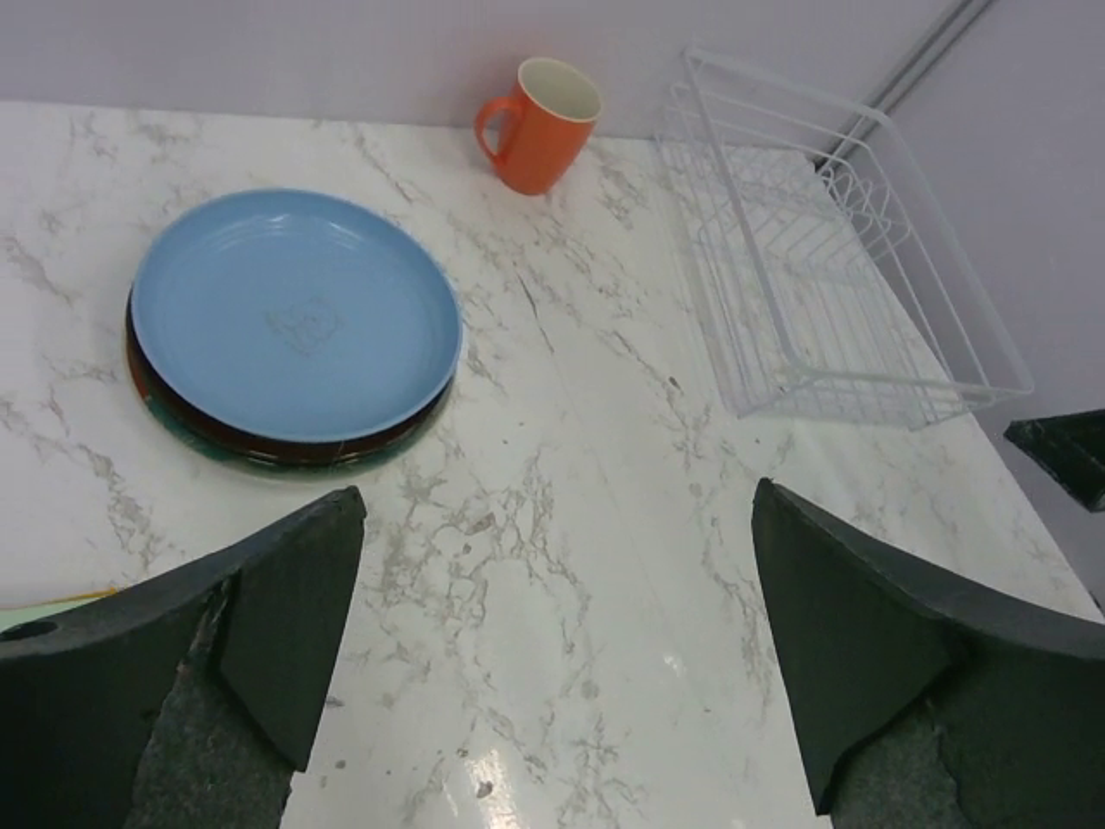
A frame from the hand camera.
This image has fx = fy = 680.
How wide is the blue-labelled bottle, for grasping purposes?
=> There isn't a blue-labelled bottle in this view.
